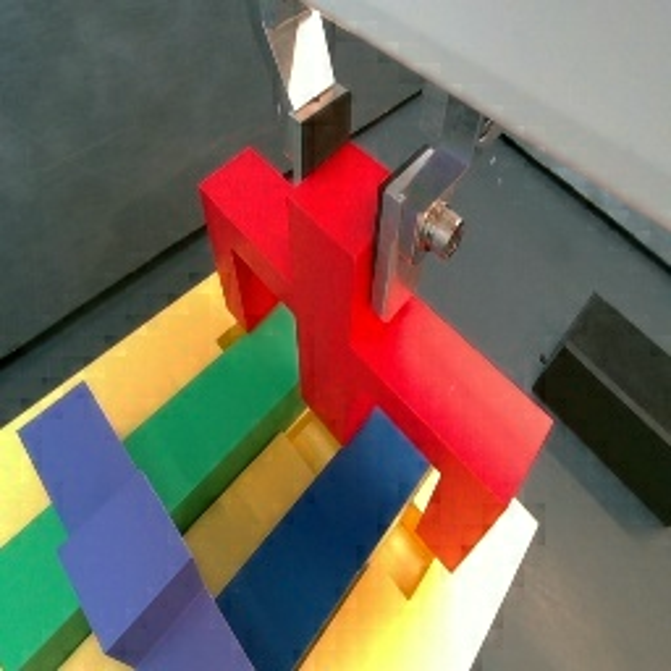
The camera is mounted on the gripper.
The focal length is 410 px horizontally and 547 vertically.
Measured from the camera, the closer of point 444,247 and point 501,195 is point 444,247.
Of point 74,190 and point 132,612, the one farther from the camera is point 74,190.
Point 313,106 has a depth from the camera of 0.129 m.
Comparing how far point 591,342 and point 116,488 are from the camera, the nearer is point 116,488.
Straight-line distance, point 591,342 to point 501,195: 0.168 m.
